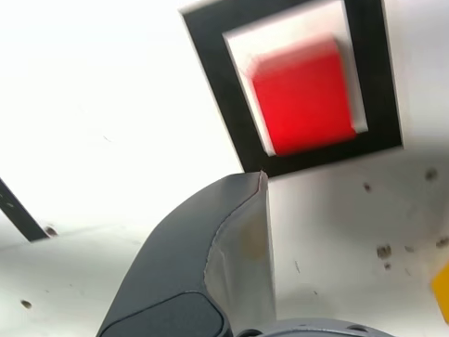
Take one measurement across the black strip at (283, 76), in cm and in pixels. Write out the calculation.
True size ≈ 9.7 cm
Edges: (213, 93), (388, 52)
Apparent size = √((388 − 213)² + (93 − 52)²) = 180 px
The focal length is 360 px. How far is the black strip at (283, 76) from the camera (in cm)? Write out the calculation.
Depth = focal length × true size / apparent size = 360 × 9.7 / 180 = 19.4 cm
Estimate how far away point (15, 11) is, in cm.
19.2
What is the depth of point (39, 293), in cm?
32.3
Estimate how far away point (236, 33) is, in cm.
18.8
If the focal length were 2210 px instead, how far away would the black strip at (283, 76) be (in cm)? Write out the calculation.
Depth = focal length × true size / apparent size = 2210 × 9.7 / 180 = 119.1 cm
